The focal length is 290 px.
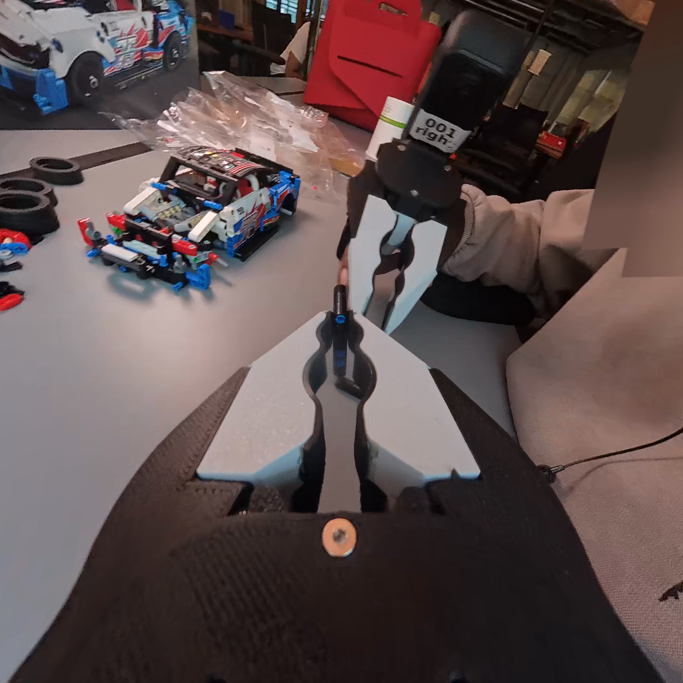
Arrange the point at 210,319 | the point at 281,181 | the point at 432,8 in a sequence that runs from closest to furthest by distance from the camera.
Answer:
the point at 210,319
the point at 281,181
the point at 432,8

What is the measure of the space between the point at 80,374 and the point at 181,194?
0.653 ft

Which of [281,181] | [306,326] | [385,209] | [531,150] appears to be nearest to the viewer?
[306,326]

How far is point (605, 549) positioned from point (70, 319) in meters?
0.37

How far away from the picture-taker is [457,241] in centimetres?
22.2

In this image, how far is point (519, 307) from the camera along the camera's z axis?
37.9 cm

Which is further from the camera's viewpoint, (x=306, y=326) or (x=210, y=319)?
(x=210, y=319)

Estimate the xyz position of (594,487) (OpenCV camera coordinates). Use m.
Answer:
(0.158, 0.091, 0.178)

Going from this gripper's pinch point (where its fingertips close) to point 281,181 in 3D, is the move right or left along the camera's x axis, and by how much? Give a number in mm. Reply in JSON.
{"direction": "left", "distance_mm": 80}

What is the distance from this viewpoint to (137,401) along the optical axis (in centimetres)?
18.2

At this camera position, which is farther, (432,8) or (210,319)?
(432,8)

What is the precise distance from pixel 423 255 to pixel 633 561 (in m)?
0.21

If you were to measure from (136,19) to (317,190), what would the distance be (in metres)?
0.34

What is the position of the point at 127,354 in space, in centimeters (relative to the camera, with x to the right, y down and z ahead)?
(-15.1, 0.9, 20.3)

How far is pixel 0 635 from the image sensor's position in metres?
0.11

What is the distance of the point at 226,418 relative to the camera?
77 millimetres

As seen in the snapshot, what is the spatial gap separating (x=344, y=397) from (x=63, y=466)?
168 mm

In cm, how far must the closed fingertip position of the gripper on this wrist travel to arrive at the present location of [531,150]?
431.8

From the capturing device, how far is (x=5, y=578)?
0.388ft

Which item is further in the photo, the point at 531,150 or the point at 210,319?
the point at 531,150

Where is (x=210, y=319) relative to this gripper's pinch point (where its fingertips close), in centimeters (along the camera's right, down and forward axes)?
(-11.2, -0.4, 9.2)

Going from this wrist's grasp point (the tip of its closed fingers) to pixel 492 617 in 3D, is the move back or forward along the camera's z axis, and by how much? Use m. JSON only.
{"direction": "back", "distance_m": 0.111}

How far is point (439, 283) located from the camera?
0.36 meters

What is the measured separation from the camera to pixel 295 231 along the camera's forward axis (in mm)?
396

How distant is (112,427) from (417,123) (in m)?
0.29

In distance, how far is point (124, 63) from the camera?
432 mm

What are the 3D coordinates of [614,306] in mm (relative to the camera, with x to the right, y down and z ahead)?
(217, -28, 228)
